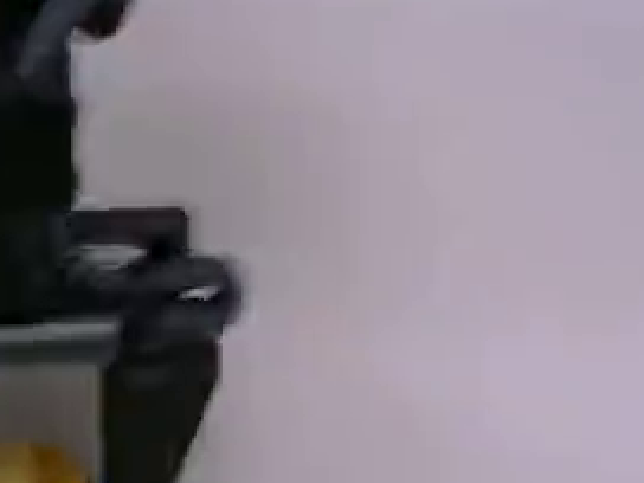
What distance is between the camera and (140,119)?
0.301 meters

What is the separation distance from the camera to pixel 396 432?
26.2 centimetres

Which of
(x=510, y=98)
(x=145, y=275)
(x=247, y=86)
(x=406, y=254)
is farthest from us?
(x=510, y=98)

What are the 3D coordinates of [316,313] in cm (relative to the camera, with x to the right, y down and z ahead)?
(-0.2, 2.2, 27.7)

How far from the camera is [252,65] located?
0.325 meters

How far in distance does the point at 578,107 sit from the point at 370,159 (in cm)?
8.7

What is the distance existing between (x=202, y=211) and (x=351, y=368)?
0.067 meters

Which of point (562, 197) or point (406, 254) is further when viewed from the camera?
point (562, 197)

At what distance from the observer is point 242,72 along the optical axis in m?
0.322

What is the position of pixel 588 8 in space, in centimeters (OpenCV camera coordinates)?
(10.2, -8.9, 38.3)

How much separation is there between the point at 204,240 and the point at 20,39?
119mm

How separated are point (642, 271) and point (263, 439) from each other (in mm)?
143

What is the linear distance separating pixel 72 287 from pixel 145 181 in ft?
0.431

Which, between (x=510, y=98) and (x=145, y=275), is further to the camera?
(x=510, y=98)

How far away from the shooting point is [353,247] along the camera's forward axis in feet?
0.963

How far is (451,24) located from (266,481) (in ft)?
0.635

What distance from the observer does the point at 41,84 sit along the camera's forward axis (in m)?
0.173

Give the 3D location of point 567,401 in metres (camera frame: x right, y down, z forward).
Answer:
(0.072, 0.048, 0.281)

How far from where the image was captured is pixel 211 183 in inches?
11.58

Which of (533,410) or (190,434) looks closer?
(190,434)

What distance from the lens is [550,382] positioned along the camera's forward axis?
11.14 inches

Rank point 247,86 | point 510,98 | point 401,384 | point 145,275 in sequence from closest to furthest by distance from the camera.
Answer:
point 145,275
point 401,384
point 247,86
point 510,98

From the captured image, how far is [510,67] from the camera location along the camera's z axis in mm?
354
